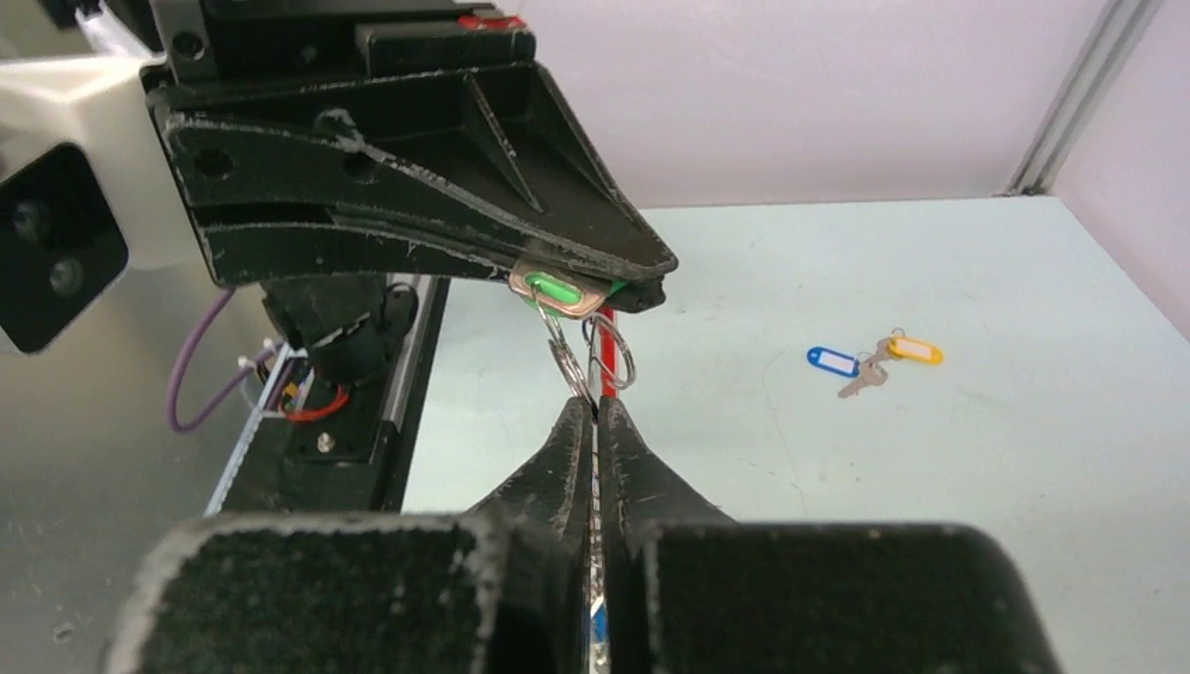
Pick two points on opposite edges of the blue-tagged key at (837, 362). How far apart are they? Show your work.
Actual size ≈ 4.6 cm
Edges: (807, 352), (857, 369)
Apparent size = √((857 − 807)² + (369 − 352)²) = 53 px
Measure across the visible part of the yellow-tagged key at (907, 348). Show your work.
Actual size ≈ 4.7 cm
Edges: (889, 343), (941, 357)
Apparent size = √((941 − 889)² + (357 − 343)²) = 54 px
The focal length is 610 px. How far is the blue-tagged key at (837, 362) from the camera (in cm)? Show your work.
Distance = focal length × actual size / apparent size = 610 × 4.6 / 53 = 52.9 cm
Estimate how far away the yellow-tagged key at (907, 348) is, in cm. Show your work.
Distance = focal length × actual size / apparent size = 610 × 4.7 / 54 = 53.1 cm
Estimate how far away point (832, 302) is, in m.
0.598
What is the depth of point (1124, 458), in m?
0.470
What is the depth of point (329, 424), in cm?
50.9
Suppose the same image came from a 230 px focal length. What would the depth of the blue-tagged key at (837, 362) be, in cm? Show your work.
Distance = focal length × actual size / apparent size = 230 × 4.6 / 53 = 20.0 cm
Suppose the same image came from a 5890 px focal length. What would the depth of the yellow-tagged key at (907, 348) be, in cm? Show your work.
Distance = focal length × actual size / apparent size = 5890 × 4.7 / 54 = 512.6 cm
